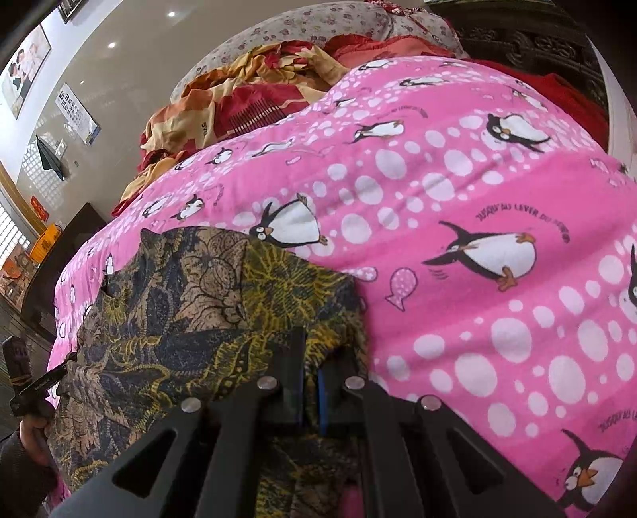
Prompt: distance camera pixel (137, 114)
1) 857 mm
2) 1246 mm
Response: 1)

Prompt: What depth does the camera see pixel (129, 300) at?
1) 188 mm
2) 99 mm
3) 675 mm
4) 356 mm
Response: 1)

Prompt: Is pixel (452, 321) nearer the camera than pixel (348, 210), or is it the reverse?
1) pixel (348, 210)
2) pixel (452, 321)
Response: 2)

